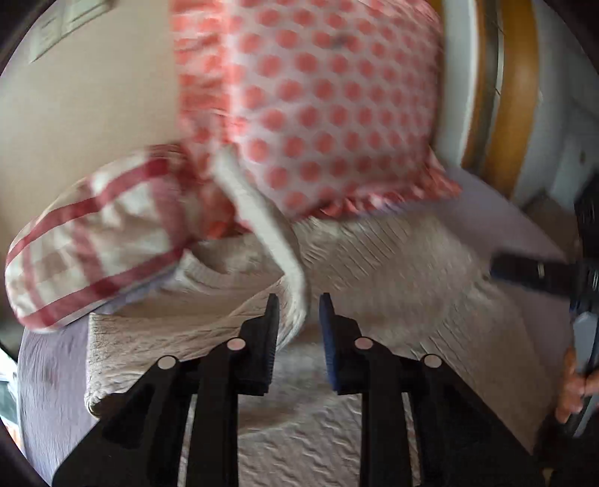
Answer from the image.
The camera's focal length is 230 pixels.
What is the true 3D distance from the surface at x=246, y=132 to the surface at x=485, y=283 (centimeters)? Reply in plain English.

The segment joining the surface at x=246, y=132 and the surface at x=485, y=283 has a length of 37.1 cm.

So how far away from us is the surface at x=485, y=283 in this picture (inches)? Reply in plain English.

From the lens, the surface at x=485, y=283 is about 9.3 in away.

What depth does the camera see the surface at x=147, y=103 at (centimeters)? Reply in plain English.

The distance from the camera to the surface at x=147, y=103 is 25.1 cm.

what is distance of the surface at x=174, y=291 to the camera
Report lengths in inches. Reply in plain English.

From where the picture was taken, the surface at x=174, y=291 is about 10.7 in away.

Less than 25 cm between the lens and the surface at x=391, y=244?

no

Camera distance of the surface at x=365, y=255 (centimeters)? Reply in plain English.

The z-distance from the camera to the surface at x=365, y=255 is 30.6 cm.

